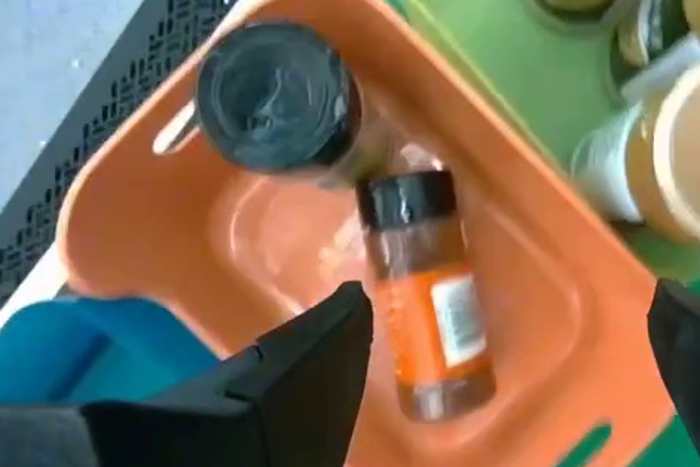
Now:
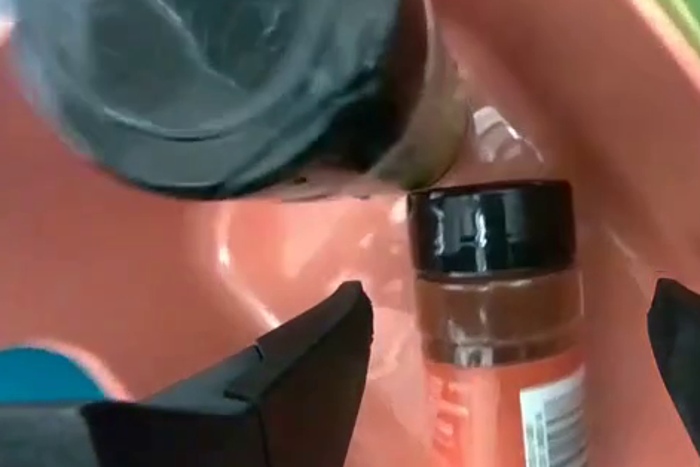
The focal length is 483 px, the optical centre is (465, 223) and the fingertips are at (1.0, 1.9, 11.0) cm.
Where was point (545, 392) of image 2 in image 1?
[445, 288]
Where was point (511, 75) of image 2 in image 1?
[415, 112]
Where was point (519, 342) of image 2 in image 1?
[428, 260]
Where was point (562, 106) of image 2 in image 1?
[443, 128]
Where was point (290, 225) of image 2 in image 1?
[280, 207]
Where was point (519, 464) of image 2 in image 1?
[435, 331]
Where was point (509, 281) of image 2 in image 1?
[418, 226]
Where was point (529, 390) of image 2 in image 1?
[436, 287]
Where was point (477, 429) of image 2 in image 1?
[409, 314]
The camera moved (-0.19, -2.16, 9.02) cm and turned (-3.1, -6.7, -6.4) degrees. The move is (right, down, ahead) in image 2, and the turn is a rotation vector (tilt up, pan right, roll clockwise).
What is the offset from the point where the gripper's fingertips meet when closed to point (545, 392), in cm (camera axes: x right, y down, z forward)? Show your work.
Match in image 1: (445, 288)
Lens distortion: small
Without the rotation = (445, 288) rotated by (3.1, 6.7, 6.4) degrees = (496, 262)
Disparity in y = 262 − 392 = -130 px
Pixels from centre = 262 − 223 = 39 px
Depth = (focal length × move down − pixels from centre × move ahead) / disparity = (483 × (-2.16) − 39 × 9.02) / (-130) = (-1043.28 − 351.78) / (-130) = -1395.06 / (-130) = 10.7 cm
Right of the camera = (x − centre x) × depth / focal length = (545 − 465) × 10.7 / 483 = 1.8 cm
Down from the camera = (y − centre y) × depth / focal length = (392 − 223) × 10.7 / 483 = 3.7 cm
Offset = (right, down, depth) − fingertips = (1.8, 3.7, 10.7) − (1.0, 1.9, 11.0) = (0.8, 1.8, -0.3) cm
Between the fingers? maybe
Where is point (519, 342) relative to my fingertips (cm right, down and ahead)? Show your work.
Match in image 1: (428, 260)
Lens distortion: small
Without the rotation = (428, 260) rotated by (3.1, 6.7, 6.4) degrees = (482, 233)
Disparity in y = 233 − 342 = -109 px
Pixels from centre = 233 − 223 = 10 px
Depth = (focal length × move down − pixels from centre × move ahead) / disparity = (483 × (-2.16) − 10 × 9.02) / (-109) = (-1043.28 − 90.2) / (-109) = -1133.48 / (-109) = 10.4 cm
Right of the camera = (x − centre x) × depth / focal length = (519 − 465) × 10.4 / 483 = 1.2 cm
Down from the camera = (y − centre y) × depth / focal length = (342 − 223) × 10.4 / 483 = 2.6 cm
Offset = (right, down, depth) − fingertips = (1.2, 2.6, 10.4) − (1.0, 1.9, 11.0) = (0.2, 0.7, -0.6) cm
Between the fingers? yes
